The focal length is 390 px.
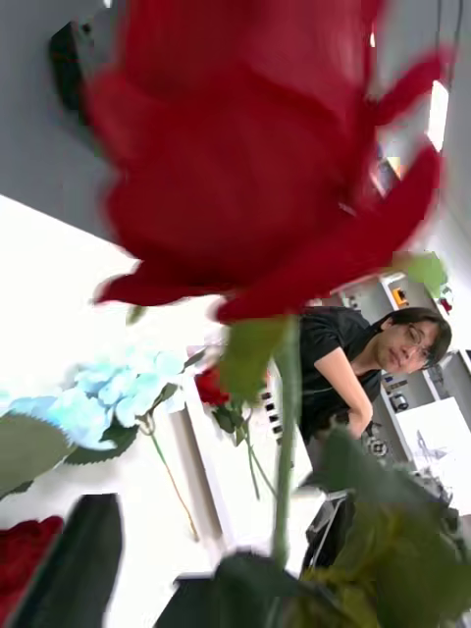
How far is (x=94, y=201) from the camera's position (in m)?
2.15

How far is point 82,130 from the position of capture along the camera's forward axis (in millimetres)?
2351

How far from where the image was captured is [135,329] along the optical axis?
0.63m

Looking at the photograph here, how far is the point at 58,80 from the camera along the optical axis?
226.0 centimetres

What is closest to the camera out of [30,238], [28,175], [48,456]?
[48,456]

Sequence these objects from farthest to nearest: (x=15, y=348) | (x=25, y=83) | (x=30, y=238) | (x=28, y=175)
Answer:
(x=25, y=83), (x=28, y=175), (x=30, y=238), (x=15, y=348)

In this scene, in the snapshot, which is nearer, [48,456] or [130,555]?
[48,456]

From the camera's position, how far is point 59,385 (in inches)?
17.40

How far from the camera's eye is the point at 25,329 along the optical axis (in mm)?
429

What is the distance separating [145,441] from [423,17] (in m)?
5.48

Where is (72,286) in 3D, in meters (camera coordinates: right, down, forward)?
(-0.222, -0.039, 0.529)

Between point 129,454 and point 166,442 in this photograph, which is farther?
point 166,442

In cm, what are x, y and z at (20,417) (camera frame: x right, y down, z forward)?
(-11.0, 5.3, 19.7)

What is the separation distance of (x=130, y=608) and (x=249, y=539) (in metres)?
0.27

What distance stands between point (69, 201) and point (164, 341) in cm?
155.7

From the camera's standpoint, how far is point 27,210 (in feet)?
1.67

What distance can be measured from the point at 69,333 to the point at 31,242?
127mm

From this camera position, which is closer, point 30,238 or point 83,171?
point 30,238

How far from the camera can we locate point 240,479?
0.73 m

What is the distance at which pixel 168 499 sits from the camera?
0.53 meters

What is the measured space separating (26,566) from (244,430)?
523 millimetres

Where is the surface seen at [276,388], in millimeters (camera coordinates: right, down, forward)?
(93, 162, 844)

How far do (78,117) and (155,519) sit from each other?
254.4 cm
